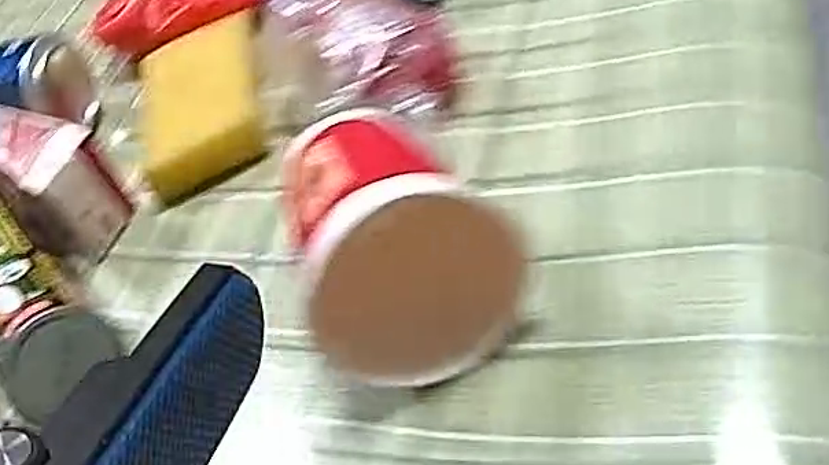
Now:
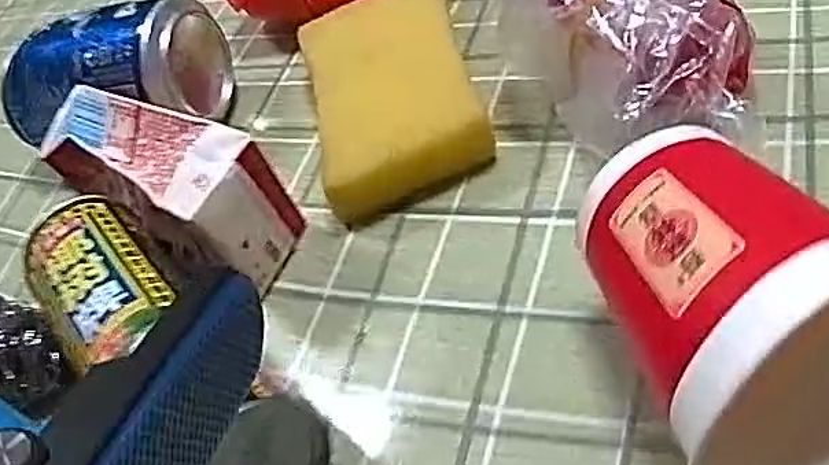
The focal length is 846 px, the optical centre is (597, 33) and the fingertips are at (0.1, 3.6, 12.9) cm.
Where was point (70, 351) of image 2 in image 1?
out of view
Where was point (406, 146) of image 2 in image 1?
[197, 139]
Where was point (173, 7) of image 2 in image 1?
[47, 42]
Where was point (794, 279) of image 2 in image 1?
[360, 200]
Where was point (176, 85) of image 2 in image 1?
[47, 103]
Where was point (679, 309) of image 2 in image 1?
[308, 229]
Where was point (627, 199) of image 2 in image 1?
[303, 161]
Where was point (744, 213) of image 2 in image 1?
[361, 163]
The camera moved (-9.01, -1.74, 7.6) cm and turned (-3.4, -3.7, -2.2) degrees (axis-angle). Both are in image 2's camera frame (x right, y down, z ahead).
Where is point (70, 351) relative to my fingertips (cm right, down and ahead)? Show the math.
Same point in image 1: out of view, so can't triangulate
Estimated depth ≈ 21.2 cm
Right of the camera ≈ -16.4 cm
Down from the camera ≈ 9.9 cm
From the fingertips = (right, down, depth) - fingertips = (-16.4, 9.9, 21.2) - (0.1, 3.6, 12.9) = (-16.5, 6.3, 8.3) cm
Between the fingers? no
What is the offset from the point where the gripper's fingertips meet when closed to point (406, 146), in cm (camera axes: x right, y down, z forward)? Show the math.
Same point in image 1: (197, 139)
Lens distortion: too large to triangulate
Estimated depth ≈ 28.1 cm
Right of the camera ≈ -6.5 cm
Down from the camera ≈ 3.8 cm
From the fingertips = (right, down, depth) - fingertips = (-6.5, 3.8, 28.1) - (0.1, 3.6, 12.9) = (-6.6, 0.2, 15.2) cm
Between the fingers? no
